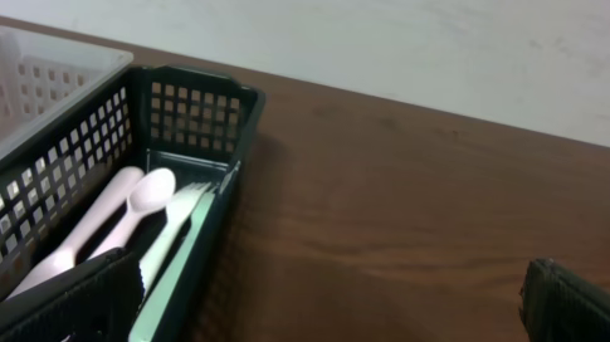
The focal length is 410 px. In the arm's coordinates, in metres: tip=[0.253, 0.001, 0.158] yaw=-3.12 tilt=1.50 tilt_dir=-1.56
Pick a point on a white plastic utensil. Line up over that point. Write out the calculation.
White plastic utensil: pixel (149, 199)
Where the gripper would land: below the picture
Gap right in the picture ~ -0.121 m
Gap up in the picture ~ 0.183 m
Picture right, in the arm's axes = (cos(yaw), sin(yaw)) = (cos(-3.12), sin(-3.12)) = (-1.000, -0.022)
Picture up, in the arm's axes = (-sin(yaw), cos(yaw)) = (0.022, -1.000)
Move = gap right * picture right + gap up * picture up = -0.121 * (-1.000, -0.022) + 0.183 * (0.022, -1.000) = (0.125, -0.180) m
Target = tip + move = (0.253, 0.001) + (0.125, -0.180) = (0.378, -0.179) m
Length of the move = sqrt(0.125**2 + (-0.180)**2) = 0.219 m
Already lined up (within 0.02 m)? 0.219 >= 0.02, so no
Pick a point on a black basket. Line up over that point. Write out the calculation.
Black basket: pixel (169, 117)
Where the gripper would land: below the picture
Gap right in the picture ~ -0.134 m
Gap up in the picture ~ 0.267 m
Picture right, in the arm's axes = (cos(yaw), sin(yaw)) = (cos(-3.12), sin(-3.12)) = (-1.000, -0.022)
Picture up, in the arm's axes = (-sin(yaw), cos(yaw)) = (0.022, -1.000)
Move = gap right * picture right + gap up * picture up = -0.134 * (-1.000, -0.022) + 0.267 * (0.022, -1.000) = (0.140, -0.264) m
Target = tip + move = (0.253, 0.001) + (0.140, -0.264) = (0.393, -0.263) m
Length of the move = sqrt(0.140**2 + (-0.264)**2) = 0.299 m
Already lined up (within 0.02 m)? 0.299 >= 0.02, so no
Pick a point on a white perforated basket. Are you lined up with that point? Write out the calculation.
White perforated basket: pixel (9, 77)
Where the gripper would land: below the picture
Gap right in the picture ~ -0.274 m
Gap up in the picture ~ 0.268 m
Picture right, in the arm's axes = (cos(yaw), sin(yaw)) = (cos(-3.12), sin(-3.12)) = (-1.000, -0.022)
Picture up, in the arm's axes = (-sin(yaw), cos(yaw)) = (0.022, -1.000)
Move = gap right * picture right + gap up * picture up = -0.274 * (-1.000, -0.022) + 0.268 * (0.022, -1.000) = (0.280, -0.262) m
Target = tip + move = (0.253, 0.001) + (0.280, -0.262) = (0.533, -0.261) m
Length of the move = sqrt(0.280**2 + (-0.262)**2) = 0.383 m
Lined up (within 0.02 m)? 0.383 >= 0.02, so no
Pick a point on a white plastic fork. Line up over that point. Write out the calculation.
White plastic fork: pixel (185, 200)
Where the gripper would land: below the picture
Gap right in the picture ~ -0.094 m
Gap up in the picture ~ 0.186 m
Picture right, in the arm's axes = (cos(yaw), sin(yaw)) = (cos(-3.12), sin(-3.12)) = (-1.000, -0.022)
Picture up, in the arm's axes = (-sin(yaw), cos(yaw)) = (0.022, -1.000)
Move = gap right * picture right + gap up * picture up = -0.094 * (-1.000, -0.022) + 0.186 * (0.022, -1.000) = (0.098, -0.184) m
Target = tip + move = (0.253, 0.001) + (0.098, -0.184) = (0.351, -0.183) m
Length of the move = sqrt(0.098**2 + (-0.184)**2) = 0.208 m
Already lined up (within 0.02 m)? 0.208 >= 0.02, so no
